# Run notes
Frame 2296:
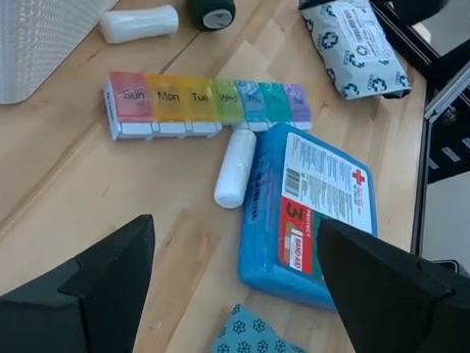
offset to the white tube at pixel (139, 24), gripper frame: left by 74 millimetres / up by 81 millimetres / forward by 244 millimetres
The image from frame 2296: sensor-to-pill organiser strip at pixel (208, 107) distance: 312 millimetres
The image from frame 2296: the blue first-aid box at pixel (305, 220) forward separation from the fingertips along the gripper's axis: 159 millimetres
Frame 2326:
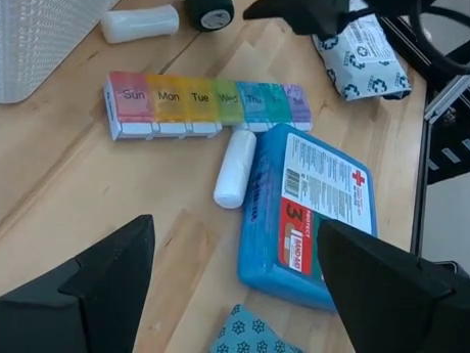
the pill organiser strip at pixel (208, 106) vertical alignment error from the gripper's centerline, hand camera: up by 7 millimetres
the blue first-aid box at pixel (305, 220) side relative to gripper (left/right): right
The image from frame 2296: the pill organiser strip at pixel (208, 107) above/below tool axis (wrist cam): up by 7 millimetres
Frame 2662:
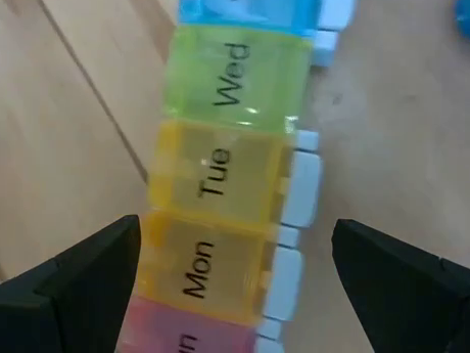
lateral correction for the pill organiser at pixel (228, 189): left by 3 millimetres
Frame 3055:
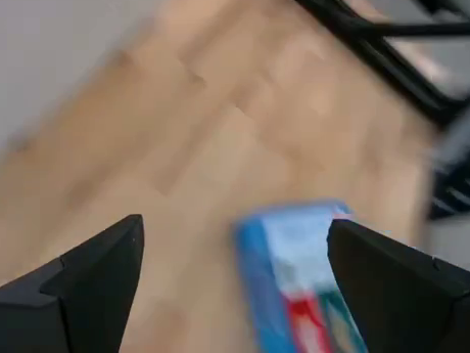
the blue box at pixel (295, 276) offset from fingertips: right by 70 millimetres / down by 134 millimetres / forward by 151 millimetres
